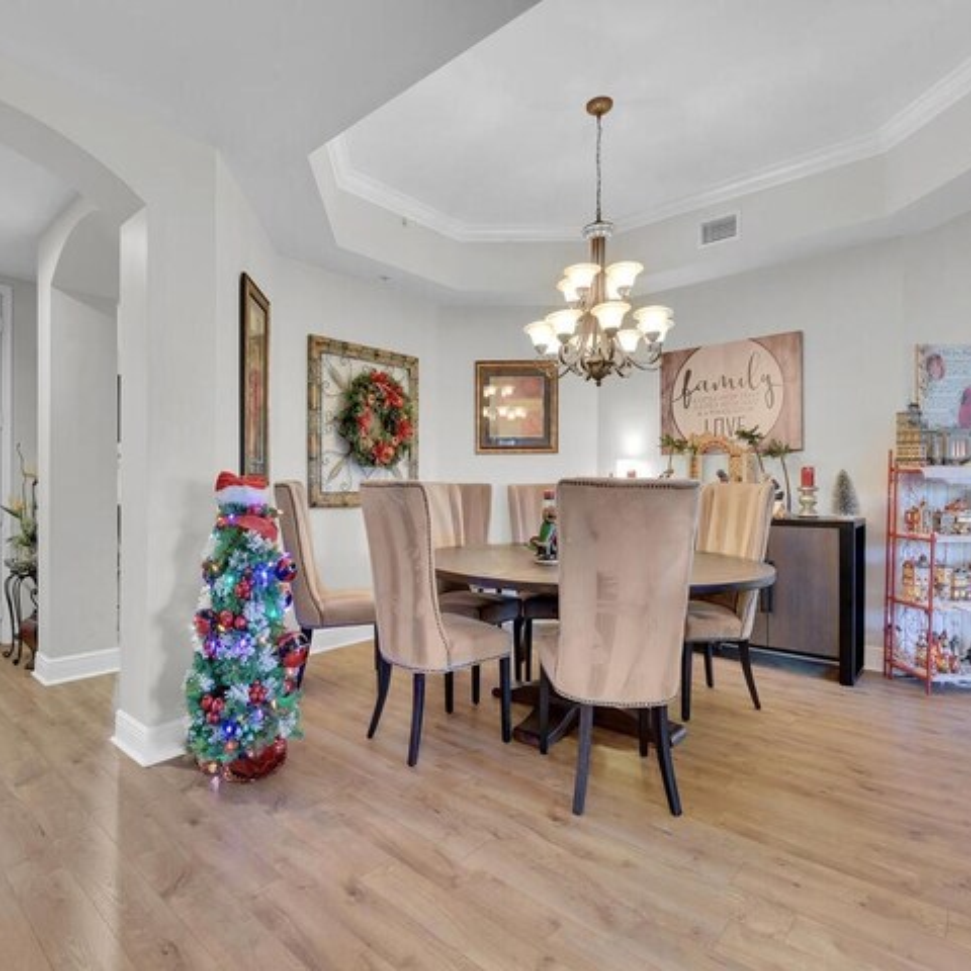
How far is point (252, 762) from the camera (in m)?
2.238
